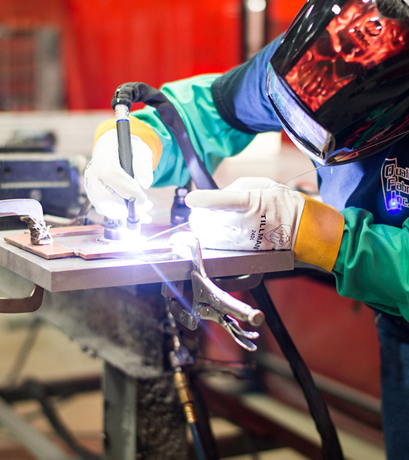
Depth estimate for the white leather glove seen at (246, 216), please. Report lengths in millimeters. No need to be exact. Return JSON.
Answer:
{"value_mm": 1103}
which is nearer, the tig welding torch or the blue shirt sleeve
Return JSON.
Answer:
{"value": "tig welding torch"}
